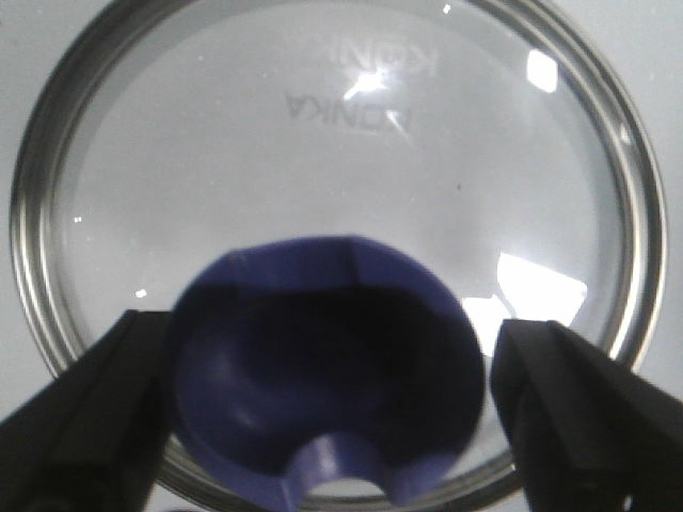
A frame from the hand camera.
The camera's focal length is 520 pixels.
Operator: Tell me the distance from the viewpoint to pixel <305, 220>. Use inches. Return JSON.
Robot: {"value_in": 5.9}
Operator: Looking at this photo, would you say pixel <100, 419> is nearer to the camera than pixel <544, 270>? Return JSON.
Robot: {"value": true}
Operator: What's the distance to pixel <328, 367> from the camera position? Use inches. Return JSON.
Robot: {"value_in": 4.1}
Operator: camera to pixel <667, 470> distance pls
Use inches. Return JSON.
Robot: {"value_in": 2.7}
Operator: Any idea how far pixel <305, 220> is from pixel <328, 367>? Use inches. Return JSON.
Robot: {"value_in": 2.1}
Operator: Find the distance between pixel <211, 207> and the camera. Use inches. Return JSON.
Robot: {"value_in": 5.9}
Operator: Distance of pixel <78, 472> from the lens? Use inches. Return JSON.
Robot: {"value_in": 2.7}
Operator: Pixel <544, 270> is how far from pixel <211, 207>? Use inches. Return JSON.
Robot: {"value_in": 3.8}
